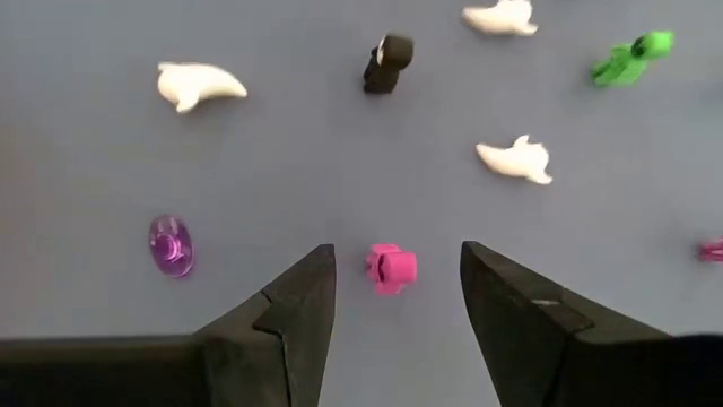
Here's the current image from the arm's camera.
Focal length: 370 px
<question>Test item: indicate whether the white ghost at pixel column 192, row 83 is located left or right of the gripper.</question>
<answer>Left.</answer>
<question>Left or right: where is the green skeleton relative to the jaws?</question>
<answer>Right.</answer>
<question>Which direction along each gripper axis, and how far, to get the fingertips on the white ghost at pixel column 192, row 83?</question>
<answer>75 millimetres left; 49 millimetres up; 51 millimetres forward.</answer>
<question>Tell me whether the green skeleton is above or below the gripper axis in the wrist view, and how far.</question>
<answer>53 millimetres up.</answer>
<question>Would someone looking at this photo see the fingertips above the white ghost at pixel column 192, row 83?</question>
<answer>No.</answer>
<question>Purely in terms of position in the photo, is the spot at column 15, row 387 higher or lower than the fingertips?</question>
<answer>Lower.</answer>
